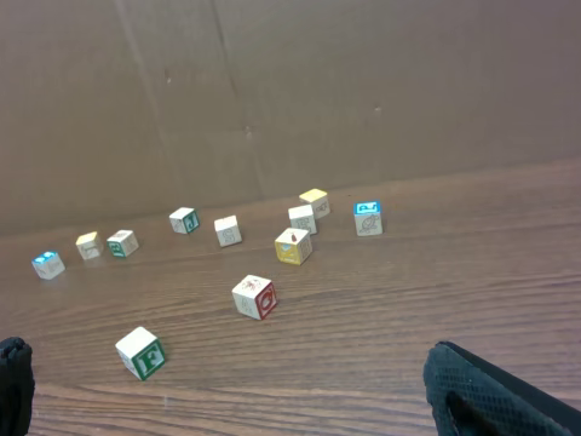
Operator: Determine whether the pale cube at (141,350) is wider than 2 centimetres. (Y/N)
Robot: Y.
